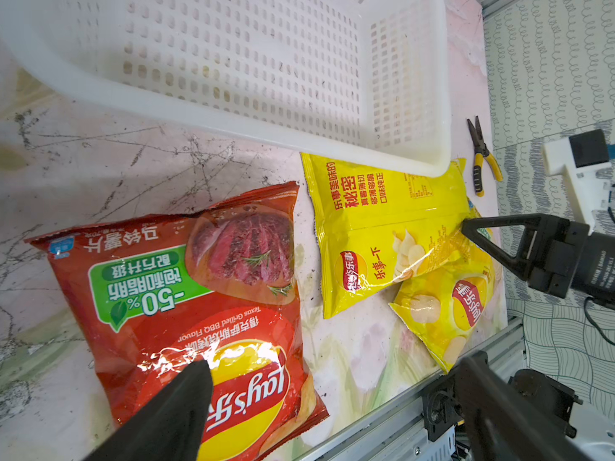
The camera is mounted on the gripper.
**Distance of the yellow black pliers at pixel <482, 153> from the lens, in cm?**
59.4

